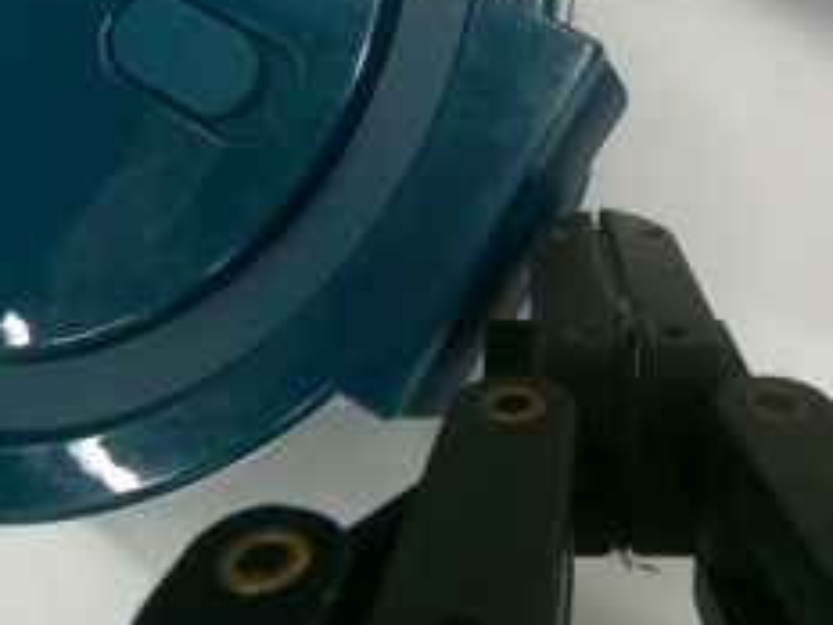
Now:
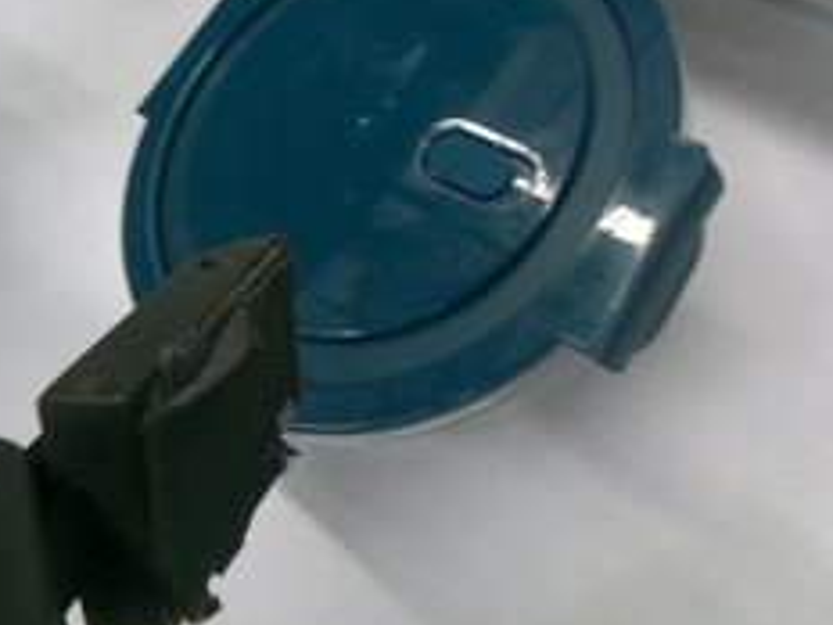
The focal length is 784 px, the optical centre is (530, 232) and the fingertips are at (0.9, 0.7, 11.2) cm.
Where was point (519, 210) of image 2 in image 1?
[273, 146]
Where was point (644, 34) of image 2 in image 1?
out of view
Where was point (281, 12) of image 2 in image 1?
out of view
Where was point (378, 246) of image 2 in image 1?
[42, 195]
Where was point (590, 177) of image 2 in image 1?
[397, 88]
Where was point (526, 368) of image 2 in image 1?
[288, 425]
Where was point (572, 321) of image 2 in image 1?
[358, 363]
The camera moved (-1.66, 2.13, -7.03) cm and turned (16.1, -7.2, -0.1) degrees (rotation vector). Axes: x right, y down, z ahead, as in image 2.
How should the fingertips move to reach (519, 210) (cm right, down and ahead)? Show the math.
In image 1: (273, 146)
Lens distortion: small
Corrected for the turn = (273, 146) rotated by (-16.1, 7.2, 0.1) degrees = (377, 367)
Disparity in y = 367 - 210 = 157 px
Pixels from centre = 367 - 232 = 135 px
Depth = (focal length × move down - pixels from centre × move ahead) / disparity = (784 × 2.13 - 135 × (-7.03)) / 157 = (1669.92 - (-949.05)) / 157 = 2618.97 / 157 = 16.7 cm
Right of the camera = (x - centre x) × depth / focal length = (519 - 530) × 16.7 / 784 = -0.2 cm
Down from the camera = (y - centre y) × depth / focal length = (210 - 232) × 16.7 / 784 = -0.5 cm
Offset = (right, down, depth) - fingertips = (-0.2, -0.5, 16.7) - (0.9, 0.7, 11.2) = (-1.1, -1.2, 5.5) cm
Between the fingers? no
